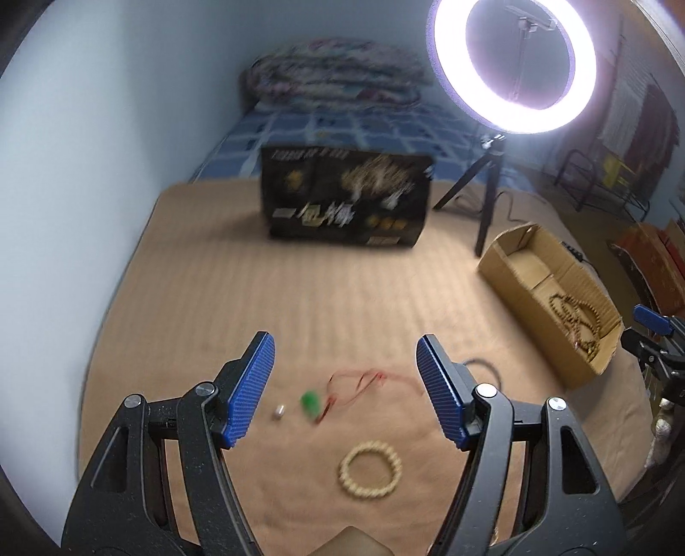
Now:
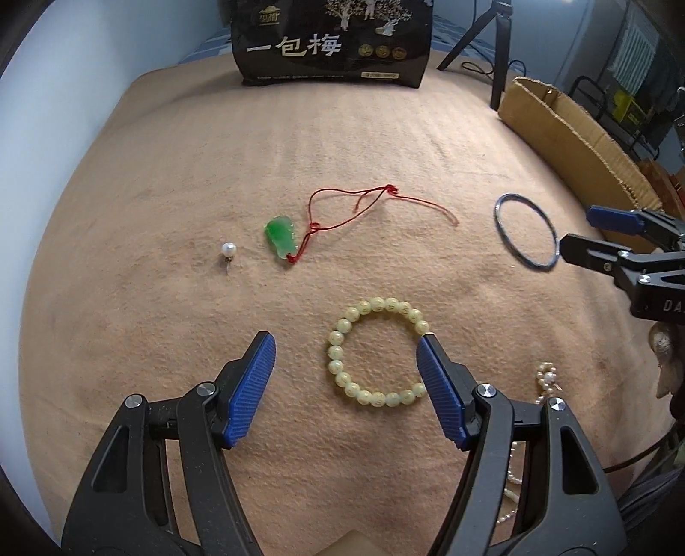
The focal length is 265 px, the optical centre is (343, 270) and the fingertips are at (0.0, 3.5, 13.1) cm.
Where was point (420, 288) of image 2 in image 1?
[396, 436]
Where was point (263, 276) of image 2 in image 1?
[302, 428]
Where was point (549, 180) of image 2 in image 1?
[510, 333]
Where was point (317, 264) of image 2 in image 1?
[334, 422]
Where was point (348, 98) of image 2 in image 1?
[356, 270]
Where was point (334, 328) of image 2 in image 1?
[344, 457]
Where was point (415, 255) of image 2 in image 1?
[394, 415]
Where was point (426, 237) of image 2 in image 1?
[402, 403]
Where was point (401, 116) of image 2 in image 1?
[396, 291]
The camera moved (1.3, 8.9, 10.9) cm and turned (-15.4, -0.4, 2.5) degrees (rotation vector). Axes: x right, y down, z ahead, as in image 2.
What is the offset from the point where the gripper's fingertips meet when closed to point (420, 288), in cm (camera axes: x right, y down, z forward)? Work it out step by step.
Match in image 1: (396, 436)
Lens distortion: too large to triangulate
Depth by eye ≈ 15.0 cm
Right of the camera ≈ 4.5 cm
Down from the camera ≈ 1.1 cm
Offset = (right, down, depth) − fingertips = (4.5, 1.1, 15.0) − (0.0, 3.5, 13.1) = (4.5, -2.4, 1.9) cm
Is that point where the fingertips would close? no
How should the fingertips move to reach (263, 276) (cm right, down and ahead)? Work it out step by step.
Match in image 1: (302, 428)
Lens distortion: too large to triangulate
Depth by eye ≈ 14.9 cm
Right of the camera ≈ -4.7 cm
Down from the camera ≈ 0.3 cm
Offset = (right, down, depth) − fingertips = (-4.7, 0.3, 14.9) − (0.0, 3.5, 13.1) = (-4.7, -3.2, 1.8) cm
Is that point where the fingertips would close? no
